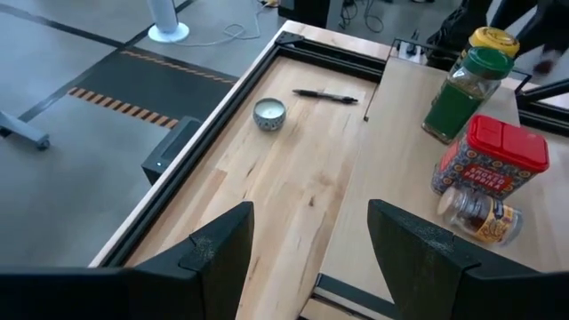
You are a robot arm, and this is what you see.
**Question:** Could you work out the 3D offset from the gripper's fingertips to the green lid? Three numbers please, in millimeters, along the camera axes: x right, y down, z forward.
**Answer:** (197, -123, 185)

**Question:** Give the yellow-topped jar's location relative to the fingertip point as (x, y, z) in millimeters; axes follow the camera with x right, y down, z forward.
**Answer:** (222, -163, 216)

